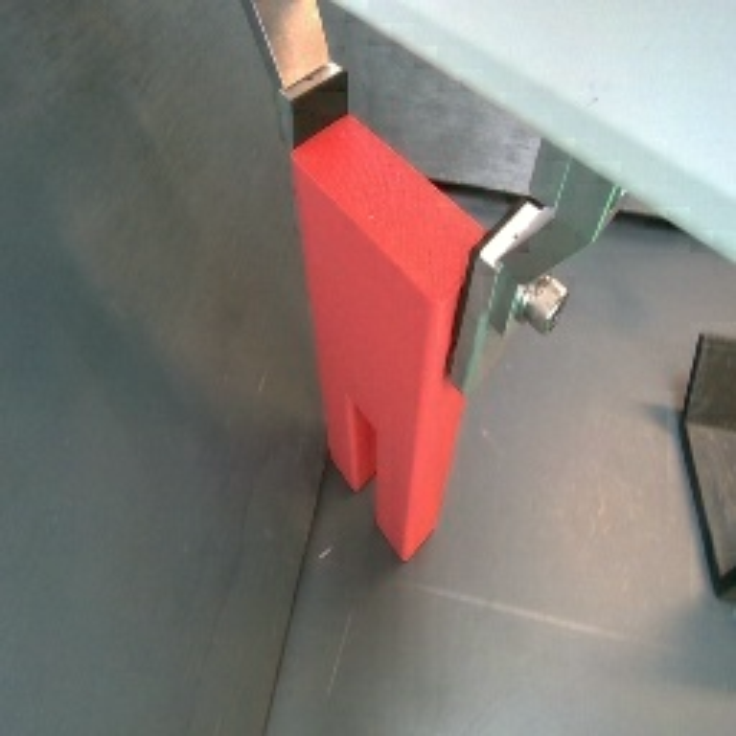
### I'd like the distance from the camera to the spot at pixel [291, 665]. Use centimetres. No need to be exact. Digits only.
21

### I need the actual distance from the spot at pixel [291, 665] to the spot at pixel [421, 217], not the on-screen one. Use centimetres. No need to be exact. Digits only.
17

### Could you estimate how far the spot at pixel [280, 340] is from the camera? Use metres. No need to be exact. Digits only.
0.24

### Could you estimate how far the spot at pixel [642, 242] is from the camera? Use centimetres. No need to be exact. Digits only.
35

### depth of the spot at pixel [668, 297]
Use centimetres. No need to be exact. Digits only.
32

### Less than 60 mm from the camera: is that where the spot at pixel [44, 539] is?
no

